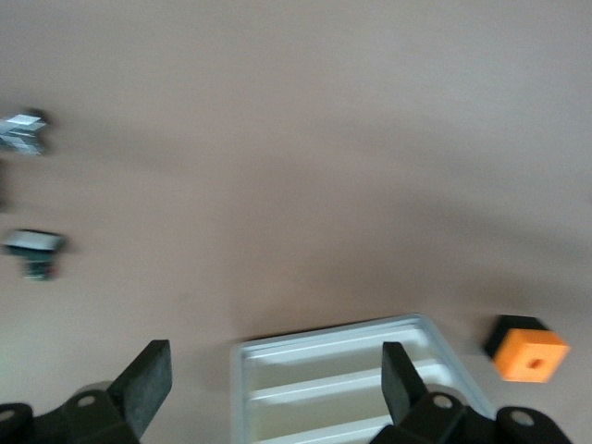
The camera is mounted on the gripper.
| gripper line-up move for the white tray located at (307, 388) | right by 2.1 cm, then down by 17.0 cm |
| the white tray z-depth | 45.6 cm |
